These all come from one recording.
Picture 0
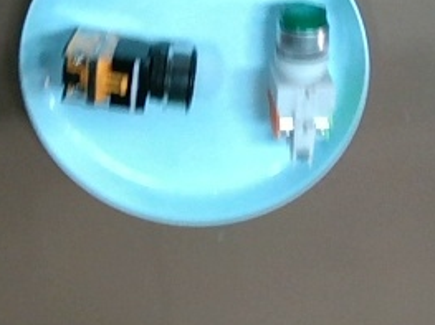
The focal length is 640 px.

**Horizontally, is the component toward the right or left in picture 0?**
left

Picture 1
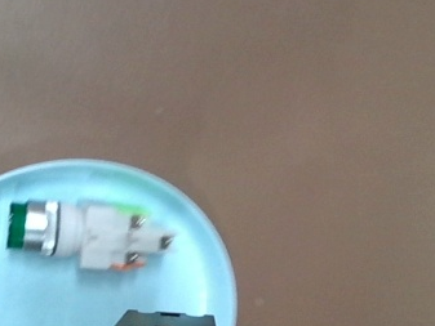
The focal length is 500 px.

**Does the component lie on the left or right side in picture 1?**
left

